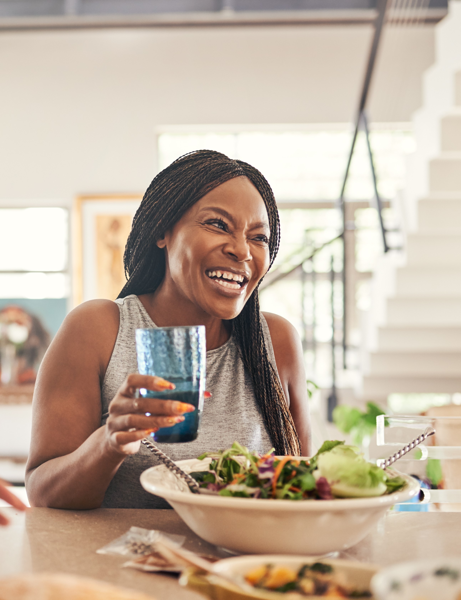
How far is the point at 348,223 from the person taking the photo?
18.9 feet

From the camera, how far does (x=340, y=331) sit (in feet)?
16.9

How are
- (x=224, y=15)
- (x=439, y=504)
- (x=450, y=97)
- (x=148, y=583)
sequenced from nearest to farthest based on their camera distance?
(x=148, y=583) → (x=439, y=504) → (x=450, y=97) → (x=224, y=15)

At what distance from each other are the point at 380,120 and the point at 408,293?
9.55ft

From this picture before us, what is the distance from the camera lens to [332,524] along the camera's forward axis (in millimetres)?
675

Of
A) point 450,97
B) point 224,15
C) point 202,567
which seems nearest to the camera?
point 202,567

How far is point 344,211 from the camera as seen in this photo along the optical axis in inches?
168

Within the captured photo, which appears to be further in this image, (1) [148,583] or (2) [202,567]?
(1) [148,583]

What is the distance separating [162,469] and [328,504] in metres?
0.30

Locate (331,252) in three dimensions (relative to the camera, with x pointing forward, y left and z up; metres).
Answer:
(5.32, -0.91, 0.42)

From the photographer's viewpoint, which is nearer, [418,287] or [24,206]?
[418,287]

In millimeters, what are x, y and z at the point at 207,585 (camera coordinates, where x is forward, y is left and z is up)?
(464, 18, -223)

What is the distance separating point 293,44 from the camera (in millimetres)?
5742

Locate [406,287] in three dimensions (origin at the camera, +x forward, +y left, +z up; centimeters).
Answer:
(354, -104, 7)

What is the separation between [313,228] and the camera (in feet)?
19.0

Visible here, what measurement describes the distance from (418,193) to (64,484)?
3161 mm

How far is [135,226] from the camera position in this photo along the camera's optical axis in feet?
4.53

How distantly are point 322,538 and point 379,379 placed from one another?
11.3 ft

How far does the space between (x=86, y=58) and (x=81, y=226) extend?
1644 millimetres

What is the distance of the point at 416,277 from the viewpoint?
3.53m

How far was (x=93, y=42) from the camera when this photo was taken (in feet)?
19.0

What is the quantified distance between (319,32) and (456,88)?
2.74 m

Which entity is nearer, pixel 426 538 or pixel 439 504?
pixel 426 538
